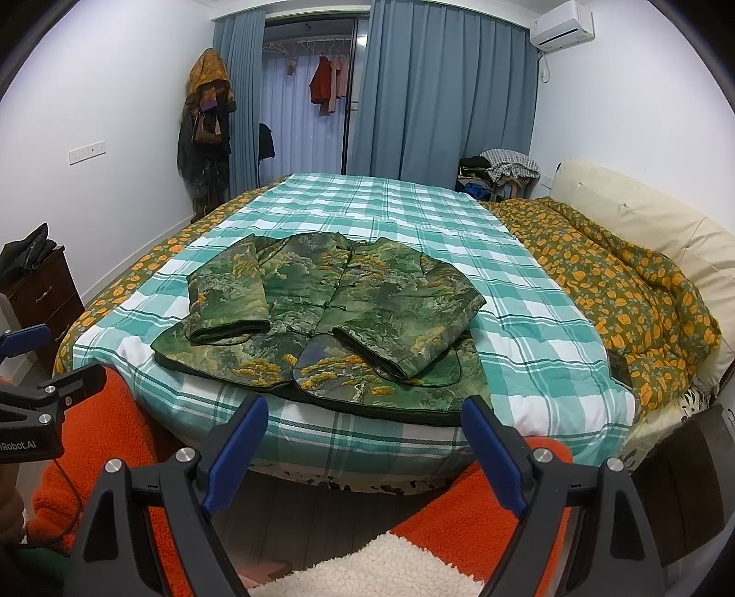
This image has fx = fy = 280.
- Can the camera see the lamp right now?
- no
- Nearer to camera: the surface at (307, 170), or the bed @ (528, 294)? It may not be in the frame, in which case answer none.
- the bed @ (528, 294)
- Tell me the distance from the viewpoint to the surface at (562, 359). Round it.
- approximately 20 in
- Estimate the camera's range to the surface at (302, 211). Round it.
- approximately 44 in
